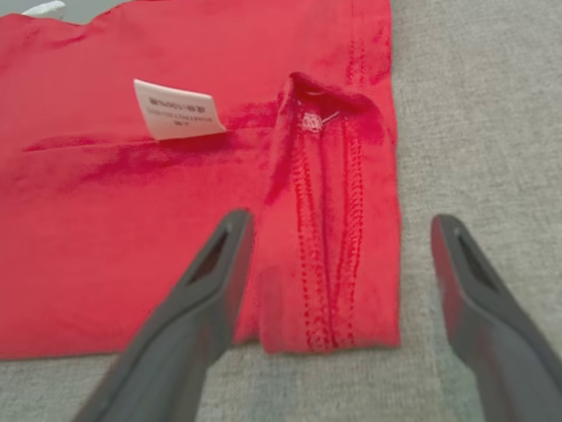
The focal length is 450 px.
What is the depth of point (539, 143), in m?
0.151
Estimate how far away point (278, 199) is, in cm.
15.1
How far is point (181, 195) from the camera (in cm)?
16.7
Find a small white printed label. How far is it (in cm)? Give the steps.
Pixel: (178, 110)
Opposite edges: (140, 111), (214, 103)
Apparent size = √((214 − 140)² + (111 − 103)²) = 74 px
Physical size ≈ 2.8 cm
Depth = focal length × physical size ÷ apparent size = 450 × 2.8 ÷ 74 = 17.0 cm
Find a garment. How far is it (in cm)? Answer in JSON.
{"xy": [9, 240], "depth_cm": 17.1}
